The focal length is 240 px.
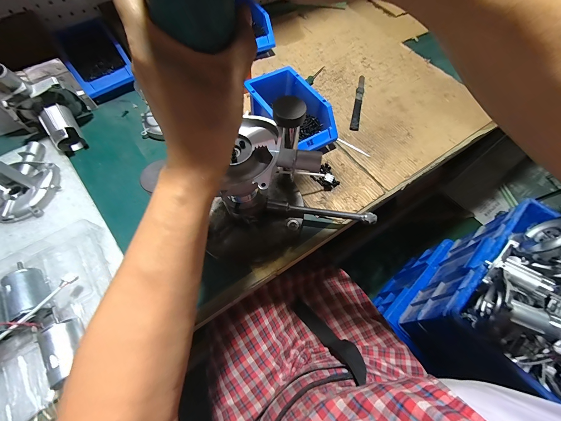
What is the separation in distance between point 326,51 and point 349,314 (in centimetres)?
66.5

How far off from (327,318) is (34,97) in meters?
0.690

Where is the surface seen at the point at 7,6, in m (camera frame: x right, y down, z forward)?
(-0.553, -0.412, 0.494)

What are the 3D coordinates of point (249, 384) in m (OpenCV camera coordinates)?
(-0.051, 0.284, 0.400)

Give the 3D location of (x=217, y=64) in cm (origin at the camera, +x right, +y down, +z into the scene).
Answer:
(-4.3, -10.0, 16.7)

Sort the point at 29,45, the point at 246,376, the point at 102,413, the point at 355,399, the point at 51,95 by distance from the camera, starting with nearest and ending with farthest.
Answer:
1. the point at 102,413
2. the point at 355,399
3. the point at 246,376
4. the point at 51,95
5. the point at 29,45

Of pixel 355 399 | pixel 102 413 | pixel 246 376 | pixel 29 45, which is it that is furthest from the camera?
pixel 29 45

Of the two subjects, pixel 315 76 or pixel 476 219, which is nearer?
pixel 315 76

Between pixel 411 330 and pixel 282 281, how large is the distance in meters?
0.453

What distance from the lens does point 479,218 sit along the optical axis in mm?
1171

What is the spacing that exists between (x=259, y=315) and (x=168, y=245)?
12.70 inches

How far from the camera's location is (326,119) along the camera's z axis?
48.1 cm

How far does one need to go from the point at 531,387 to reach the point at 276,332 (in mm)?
460

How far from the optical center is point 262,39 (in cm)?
60.1

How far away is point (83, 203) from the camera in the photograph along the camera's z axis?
43.4 centimetres

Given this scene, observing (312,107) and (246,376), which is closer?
(246,376)

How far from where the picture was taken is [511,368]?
45.0 cm

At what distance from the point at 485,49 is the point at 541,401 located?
0.268 metres

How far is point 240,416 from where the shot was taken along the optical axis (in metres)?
0.382

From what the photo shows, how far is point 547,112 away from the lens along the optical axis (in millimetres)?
168

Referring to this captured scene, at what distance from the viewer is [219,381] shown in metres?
0.413

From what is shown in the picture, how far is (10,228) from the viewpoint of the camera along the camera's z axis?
41.2 cm

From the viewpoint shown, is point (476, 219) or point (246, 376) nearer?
point (246, 376)
